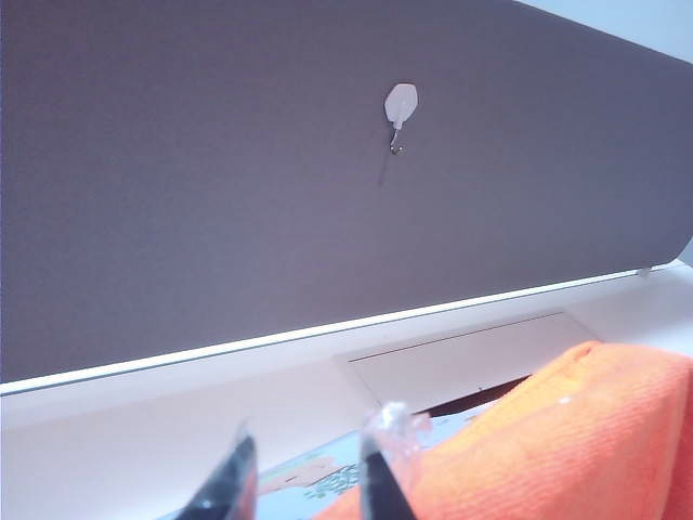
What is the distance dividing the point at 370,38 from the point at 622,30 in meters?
0.293

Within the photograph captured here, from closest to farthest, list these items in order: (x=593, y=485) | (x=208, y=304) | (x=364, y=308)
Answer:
(x=593, y=485) < (x=208, y=304) < (x=364, y=308)

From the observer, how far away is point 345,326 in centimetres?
53.4

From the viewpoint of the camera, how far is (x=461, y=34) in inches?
15.12

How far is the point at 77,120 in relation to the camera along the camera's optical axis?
0.282 m

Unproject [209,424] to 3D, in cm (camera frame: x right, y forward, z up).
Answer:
(-11.7, 39.4, -13.0)

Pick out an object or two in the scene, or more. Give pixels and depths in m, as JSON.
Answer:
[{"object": "small white hook", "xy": [399, 105], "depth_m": 0.393}, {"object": "cloth", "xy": [574, 424], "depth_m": 0.161}]

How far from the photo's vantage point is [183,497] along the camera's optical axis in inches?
13.32

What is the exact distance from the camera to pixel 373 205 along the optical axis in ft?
1.446

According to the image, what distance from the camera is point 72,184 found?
29.9cm

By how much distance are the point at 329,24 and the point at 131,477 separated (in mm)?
336

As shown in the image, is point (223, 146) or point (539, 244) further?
point (539, 244)

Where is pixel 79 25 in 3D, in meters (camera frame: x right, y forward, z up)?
(-0.144, 0.257, 0.123)

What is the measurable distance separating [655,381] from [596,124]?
0.427 metres

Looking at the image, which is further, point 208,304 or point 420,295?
point 420,295

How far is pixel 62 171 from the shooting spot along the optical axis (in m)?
0.293

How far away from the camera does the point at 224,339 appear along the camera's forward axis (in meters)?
0.443

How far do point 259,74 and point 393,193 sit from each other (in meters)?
0.169
